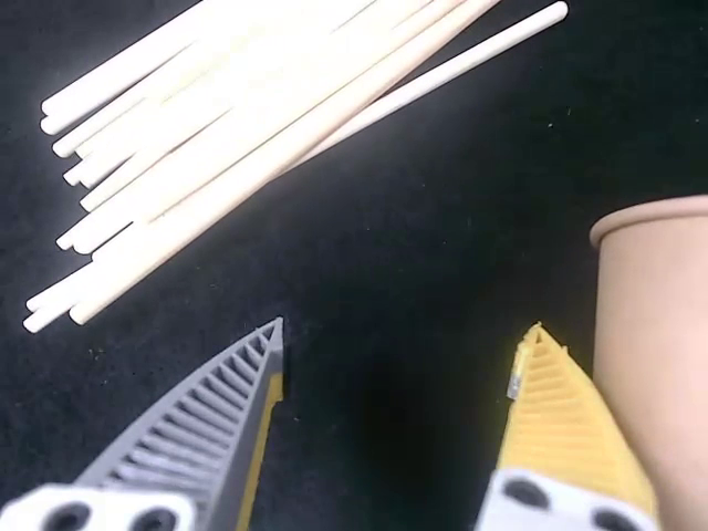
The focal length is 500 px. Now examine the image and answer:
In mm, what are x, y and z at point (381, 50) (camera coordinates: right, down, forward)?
(13, -68, 165)

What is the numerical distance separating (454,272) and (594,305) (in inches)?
1.60

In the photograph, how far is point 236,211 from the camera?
0.17 metres

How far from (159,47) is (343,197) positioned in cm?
8.1

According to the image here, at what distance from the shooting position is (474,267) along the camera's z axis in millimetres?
154

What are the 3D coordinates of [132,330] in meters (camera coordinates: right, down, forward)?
(-0.066, 0.022, 0.159)

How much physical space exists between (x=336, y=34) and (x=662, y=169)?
11.2cm

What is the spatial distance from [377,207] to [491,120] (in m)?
0.05

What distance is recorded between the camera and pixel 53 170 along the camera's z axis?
17.6 centimetres

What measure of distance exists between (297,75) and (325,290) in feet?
0.23

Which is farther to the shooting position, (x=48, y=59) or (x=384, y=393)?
(x=48, y=59)

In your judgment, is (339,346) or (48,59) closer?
(339,346)

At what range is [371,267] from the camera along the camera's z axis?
15.8 centimetres

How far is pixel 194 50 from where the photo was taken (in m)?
0.17

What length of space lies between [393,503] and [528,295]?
2.78 inches

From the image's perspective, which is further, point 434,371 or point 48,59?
point 48,59

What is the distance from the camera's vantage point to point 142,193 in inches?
6.38

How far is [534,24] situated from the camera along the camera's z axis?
17.2 centimetres

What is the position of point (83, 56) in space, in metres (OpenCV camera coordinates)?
(-0.096, -0.075, 0.188)

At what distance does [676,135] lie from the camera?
0.524ft

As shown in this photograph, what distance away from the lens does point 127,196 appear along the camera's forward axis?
0.16 m
